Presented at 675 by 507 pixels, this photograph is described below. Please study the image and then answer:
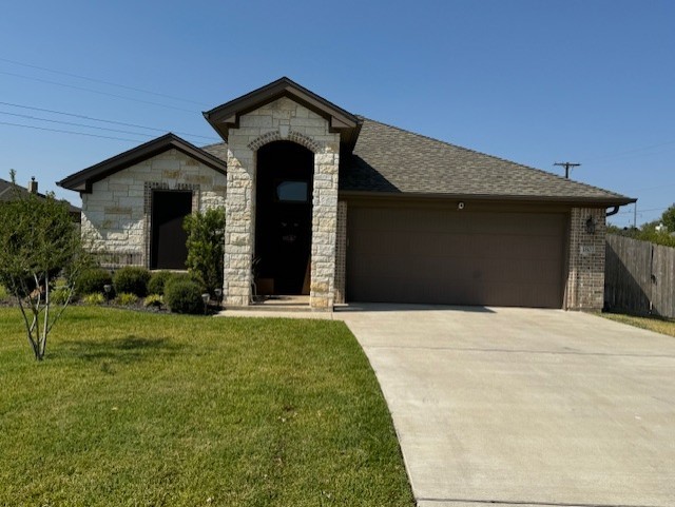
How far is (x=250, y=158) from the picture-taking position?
35.5 ft

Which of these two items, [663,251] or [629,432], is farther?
[663,251]

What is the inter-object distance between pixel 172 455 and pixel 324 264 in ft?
23.9

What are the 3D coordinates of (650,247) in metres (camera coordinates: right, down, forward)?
(7.97, -0.16, 12.98)

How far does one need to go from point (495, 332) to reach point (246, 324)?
14.4 ft

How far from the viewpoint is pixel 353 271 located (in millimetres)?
12742

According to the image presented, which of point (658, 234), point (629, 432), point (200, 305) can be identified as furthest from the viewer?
point (658, 234)

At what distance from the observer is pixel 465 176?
1327 centimetres

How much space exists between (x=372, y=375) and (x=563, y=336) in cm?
466

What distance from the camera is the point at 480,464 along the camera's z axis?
3.77 m

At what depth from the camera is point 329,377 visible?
5.73 m

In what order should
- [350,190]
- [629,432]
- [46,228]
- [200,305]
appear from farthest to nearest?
[350,190] → [200,305] → [46,228] → [629,432]

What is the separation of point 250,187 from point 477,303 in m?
6.32

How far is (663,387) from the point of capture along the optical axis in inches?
234

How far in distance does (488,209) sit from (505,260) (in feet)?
4.48

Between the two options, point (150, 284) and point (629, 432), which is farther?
point (150, 284)

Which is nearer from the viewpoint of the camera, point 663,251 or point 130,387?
point 130,387

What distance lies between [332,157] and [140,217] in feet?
17.7

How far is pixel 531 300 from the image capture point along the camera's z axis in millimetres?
12812

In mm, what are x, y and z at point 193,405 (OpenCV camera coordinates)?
(-1330, 1403, 4707)

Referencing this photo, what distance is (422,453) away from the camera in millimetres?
3914

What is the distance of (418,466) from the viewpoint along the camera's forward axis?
3699 millimetres

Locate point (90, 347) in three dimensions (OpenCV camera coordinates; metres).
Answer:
(-3.38, 1.28, 6.97)
